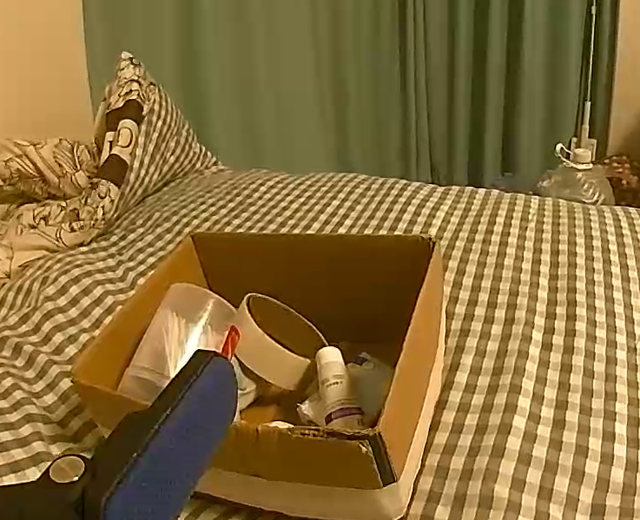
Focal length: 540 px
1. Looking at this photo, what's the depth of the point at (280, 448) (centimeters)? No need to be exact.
Roughly 28 centimetres.
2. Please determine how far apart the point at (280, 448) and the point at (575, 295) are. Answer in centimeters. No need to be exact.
33 centimetres or so.
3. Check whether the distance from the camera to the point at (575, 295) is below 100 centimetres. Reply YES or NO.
YES
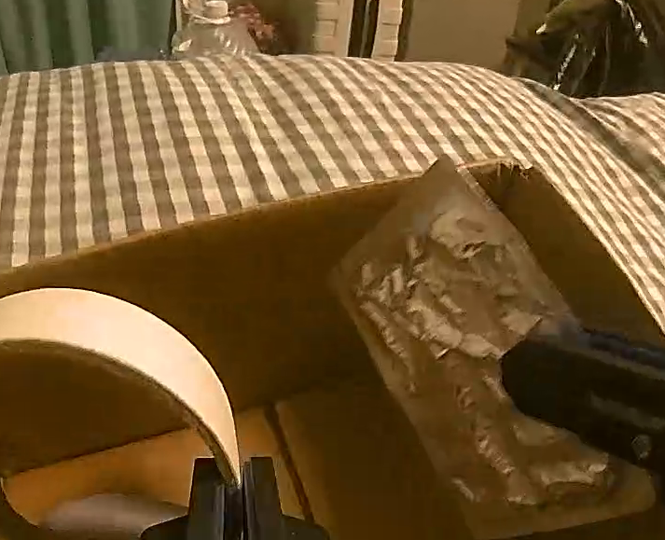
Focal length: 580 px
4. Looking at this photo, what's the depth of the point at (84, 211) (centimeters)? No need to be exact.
Roughly 30 centimetres.
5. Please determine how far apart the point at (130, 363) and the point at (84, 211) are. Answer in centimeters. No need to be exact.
24 centimetres or so.
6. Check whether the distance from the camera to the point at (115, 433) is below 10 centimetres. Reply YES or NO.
NO
